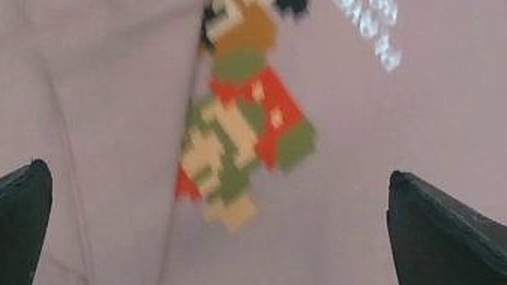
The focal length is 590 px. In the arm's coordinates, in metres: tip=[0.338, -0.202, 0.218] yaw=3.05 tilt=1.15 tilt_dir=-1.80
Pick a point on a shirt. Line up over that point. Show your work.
Shirt: pixel (440, 18)
Where the gripper would land: (134, 222)
Gap right in the picture ≈ 0.209 m
Gap up in the picture ≈ 0.150 m
Picture right, in the arm's axes = (cos(yaw), sin(yaw)) = (cos(3.05), sin(3.05)) = (-0.996, 0.091)
Picture up, in the arm's axes = (-sin(yaw), cos(yaw)) = (-0.091, -0.996)
Move = gap right × picture right + gap up × picture up = 0.209 × (-0.996, 0.091) + 0.150 × (-0.091, -0.996) = (-0.222, -0.130) m
Goal = tip + move = (0.338, -0.202) + (-0.222, -0.130) = (0.116, -0.332) m
Distance to move = √((-0.222)² + (-0.130)²) = 0.257 m
Lined up to begin with (within 0.02 m)? 0.257 ≥ 0.02, so no
